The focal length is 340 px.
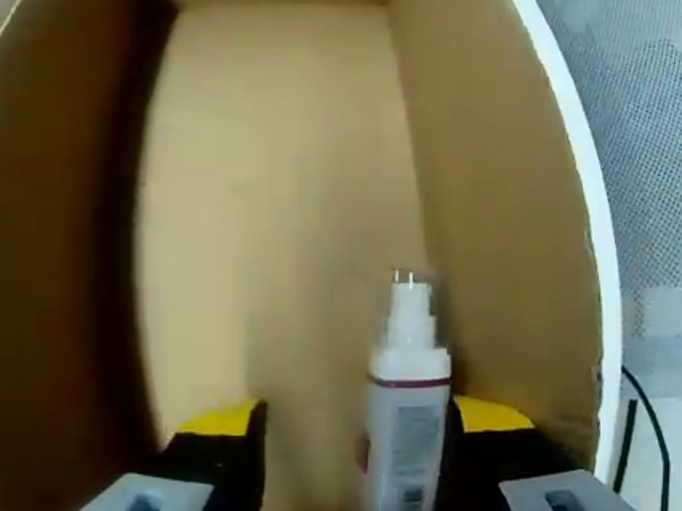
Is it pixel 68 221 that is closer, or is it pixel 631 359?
pixel 68 221

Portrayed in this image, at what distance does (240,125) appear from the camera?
0.14m

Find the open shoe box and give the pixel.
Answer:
[24, 242]

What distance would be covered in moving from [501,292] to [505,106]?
5.5 cm

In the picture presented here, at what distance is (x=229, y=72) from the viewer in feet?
0.46

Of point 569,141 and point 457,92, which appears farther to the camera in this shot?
point 457,92

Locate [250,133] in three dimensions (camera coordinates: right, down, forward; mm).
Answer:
(-40, -53, 138)

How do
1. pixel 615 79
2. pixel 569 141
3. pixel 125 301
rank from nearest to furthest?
pixel 569 141 < pixel 125 301 < pixel 615 79

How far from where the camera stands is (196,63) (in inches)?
5.45

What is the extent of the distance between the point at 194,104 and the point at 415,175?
0.11 m

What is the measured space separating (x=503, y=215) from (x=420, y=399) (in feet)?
0.21

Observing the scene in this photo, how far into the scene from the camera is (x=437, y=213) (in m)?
0.13

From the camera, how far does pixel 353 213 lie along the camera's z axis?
0.14 metres

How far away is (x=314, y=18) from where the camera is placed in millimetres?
154

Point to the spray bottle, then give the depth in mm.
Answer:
(402,417), 99 mm

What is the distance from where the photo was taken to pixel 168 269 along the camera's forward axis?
0.12 meters

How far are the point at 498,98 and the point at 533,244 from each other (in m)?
0.04

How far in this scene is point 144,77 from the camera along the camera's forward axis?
133 mm

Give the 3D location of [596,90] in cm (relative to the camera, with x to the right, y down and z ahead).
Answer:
(20.6, -13.5, 19.2)
